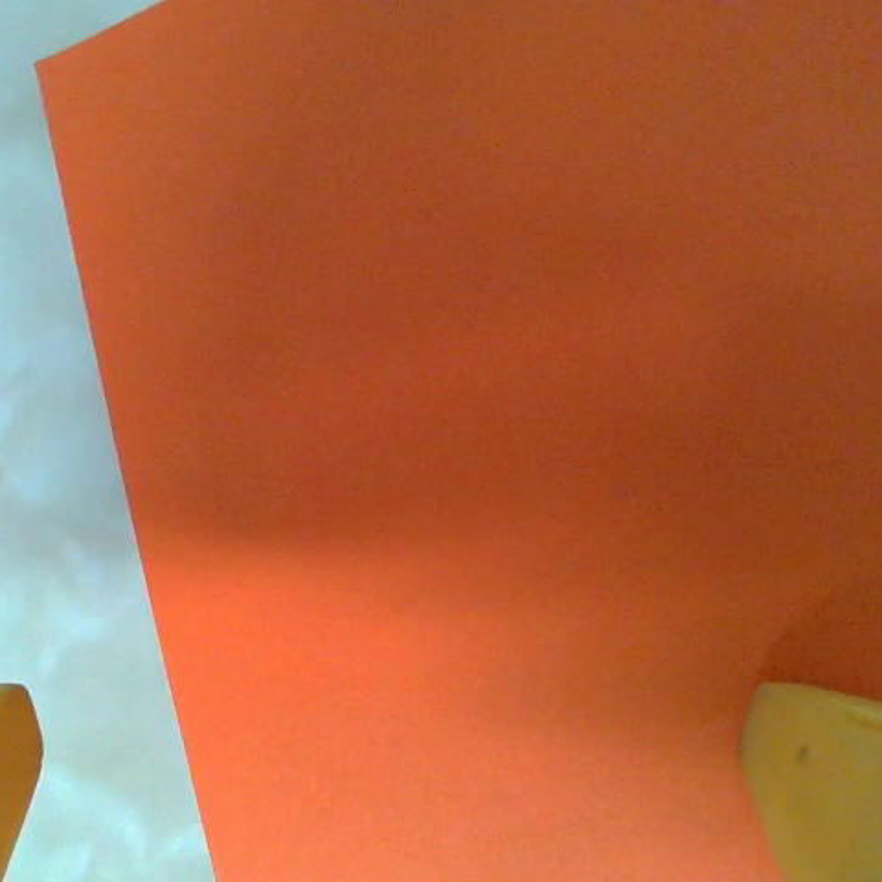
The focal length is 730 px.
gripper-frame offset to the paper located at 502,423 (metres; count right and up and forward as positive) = [+0.015, +0.032, +0.023]
